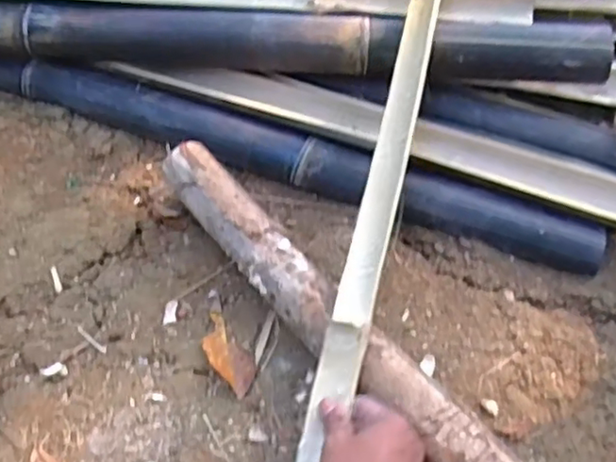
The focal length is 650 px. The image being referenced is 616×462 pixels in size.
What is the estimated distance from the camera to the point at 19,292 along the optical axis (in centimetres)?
66.4

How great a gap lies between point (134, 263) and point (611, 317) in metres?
0.521

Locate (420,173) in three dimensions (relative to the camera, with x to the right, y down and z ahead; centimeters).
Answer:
(13.2, -6.7, 76.7)

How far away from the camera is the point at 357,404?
0.534 metres

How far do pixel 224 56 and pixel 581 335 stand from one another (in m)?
0.532

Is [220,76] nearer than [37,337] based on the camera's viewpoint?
No

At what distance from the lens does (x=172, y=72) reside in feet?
2.735

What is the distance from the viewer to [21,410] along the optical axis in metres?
0.592

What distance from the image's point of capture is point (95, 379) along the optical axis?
618 millimetres

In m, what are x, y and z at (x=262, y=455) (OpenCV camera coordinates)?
(-0.040, 0.201, 0.580)

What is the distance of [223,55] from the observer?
32.33 inches

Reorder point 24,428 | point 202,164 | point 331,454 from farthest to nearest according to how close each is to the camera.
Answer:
point 202,164
point 24,428
point 331,454

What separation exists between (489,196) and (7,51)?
0.624m

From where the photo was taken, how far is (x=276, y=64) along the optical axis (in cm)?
81.1

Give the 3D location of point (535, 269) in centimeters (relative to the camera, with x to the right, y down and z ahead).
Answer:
(25.7, 4.3, 73.7)

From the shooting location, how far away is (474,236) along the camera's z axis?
745 mm

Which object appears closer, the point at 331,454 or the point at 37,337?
the point at 331,454

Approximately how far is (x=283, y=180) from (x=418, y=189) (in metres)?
0.162

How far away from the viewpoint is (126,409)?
599 mm

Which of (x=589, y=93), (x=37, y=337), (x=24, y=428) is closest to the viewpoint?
(x=24, y=428)

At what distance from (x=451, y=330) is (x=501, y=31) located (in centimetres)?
38.3

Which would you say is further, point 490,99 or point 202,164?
point 490,99

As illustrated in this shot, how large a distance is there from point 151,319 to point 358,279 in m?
0.220
